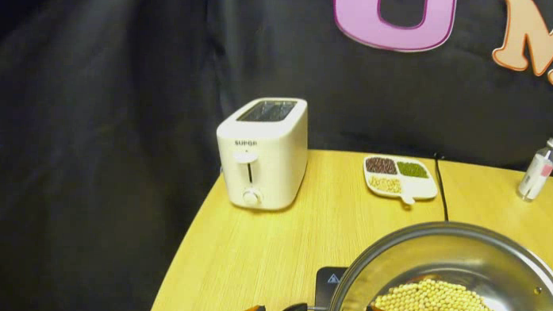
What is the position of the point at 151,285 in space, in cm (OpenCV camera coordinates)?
(-26.9, 27.4, 40.8)

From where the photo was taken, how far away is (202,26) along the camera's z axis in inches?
20.08

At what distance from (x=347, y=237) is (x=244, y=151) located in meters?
0.208

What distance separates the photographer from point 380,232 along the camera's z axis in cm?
34.9

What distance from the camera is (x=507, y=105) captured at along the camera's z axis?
0.423 m

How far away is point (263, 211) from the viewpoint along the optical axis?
0.412 m

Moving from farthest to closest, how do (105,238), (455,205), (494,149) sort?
(494,149) > (455,205) > (105,238)

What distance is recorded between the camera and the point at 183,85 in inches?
19.99

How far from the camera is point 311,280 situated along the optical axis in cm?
28.0

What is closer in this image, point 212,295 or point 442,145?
point 212,295

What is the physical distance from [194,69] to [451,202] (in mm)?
629

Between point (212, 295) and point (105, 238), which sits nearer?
point (212, 295)

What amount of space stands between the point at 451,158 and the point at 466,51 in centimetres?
32.8

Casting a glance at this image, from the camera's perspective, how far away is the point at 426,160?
1.834 feet

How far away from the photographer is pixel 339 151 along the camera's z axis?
60.6 cm

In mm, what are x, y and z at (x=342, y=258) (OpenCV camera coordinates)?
(88, 158, 310)

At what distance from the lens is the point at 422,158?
22.42 inches

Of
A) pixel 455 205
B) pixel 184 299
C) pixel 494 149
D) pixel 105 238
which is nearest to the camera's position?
pixel 184 299

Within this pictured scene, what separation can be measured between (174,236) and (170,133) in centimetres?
24.2

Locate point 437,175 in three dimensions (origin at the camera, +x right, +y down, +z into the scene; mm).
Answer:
(367, 38, 498)

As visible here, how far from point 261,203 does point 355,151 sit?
33.3 centimetres

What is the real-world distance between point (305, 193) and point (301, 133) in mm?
123

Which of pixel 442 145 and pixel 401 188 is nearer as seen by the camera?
pixel 401 188
